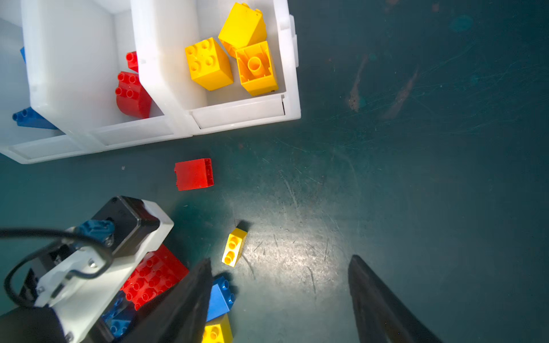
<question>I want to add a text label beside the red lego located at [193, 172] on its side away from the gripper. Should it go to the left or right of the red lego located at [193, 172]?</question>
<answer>left</answer>
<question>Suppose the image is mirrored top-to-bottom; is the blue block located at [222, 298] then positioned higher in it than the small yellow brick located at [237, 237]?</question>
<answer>yes</answer>
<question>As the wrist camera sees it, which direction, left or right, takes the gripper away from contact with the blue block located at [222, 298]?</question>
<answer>right</answer>
